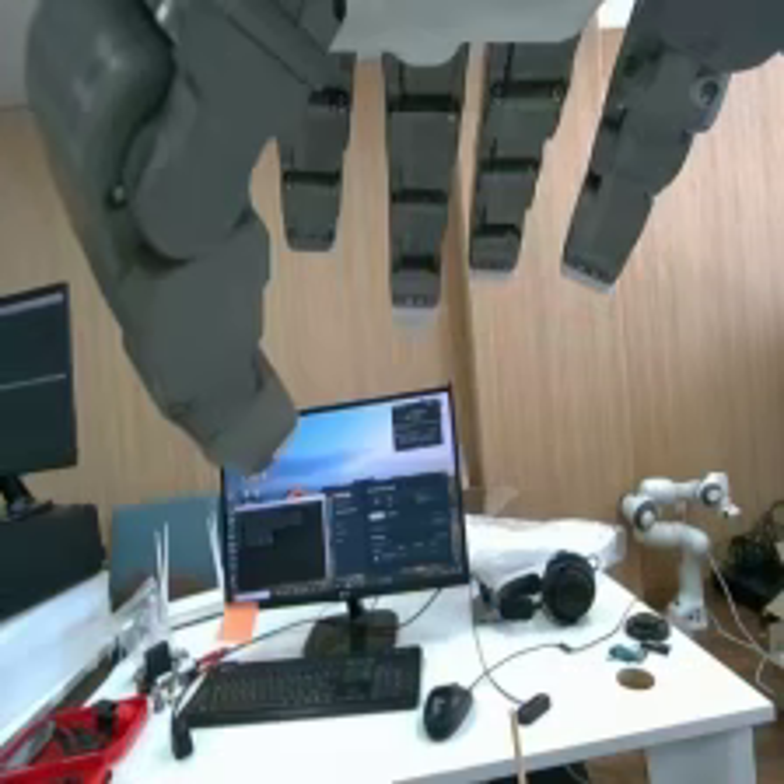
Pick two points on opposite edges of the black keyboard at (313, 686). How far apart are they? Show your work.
Real span ≈ 42.7 cm
Endpoints: (192, 697), (419, 677)
Span in the image = √((419 − 192)² + (697 − 677)²) = 228 px
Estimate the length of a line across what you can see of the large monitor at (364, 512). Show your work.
Real span ≈ 52.7 cm
Endpoints: (224, 526), (461, 503)
Span in the image = √((461 − 224)² + (526 − 503)²) = 238 px
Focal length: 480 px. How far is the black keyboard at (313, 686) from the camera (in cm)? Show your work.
Depth = focal length × real span ÷ span in the image = 480 × 42.7 ÷ 228 = 89.9 cm
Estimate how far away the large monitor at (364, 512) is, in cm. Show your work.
Depth = focal length × real span ÷ span in the image = 480 × 52.7 ÷ 238 = 106.3 cm
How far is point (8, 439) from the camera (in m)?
1.101
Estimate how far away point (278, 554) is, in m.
1.052
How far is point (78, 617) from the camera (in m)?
1.132
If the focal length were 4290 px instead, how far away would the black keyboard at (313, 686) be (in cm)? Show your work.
Depth = focal length × real span ÷ span in the image = 4290 × 42.7 ÷ 228 = 803.4 cm
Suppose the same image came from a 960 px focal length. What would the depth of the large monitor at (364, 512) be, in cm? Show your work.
Depth = focal length × real span ÷ span in the image = 960 × 52.7 ÷ 238 = 212.6 cm
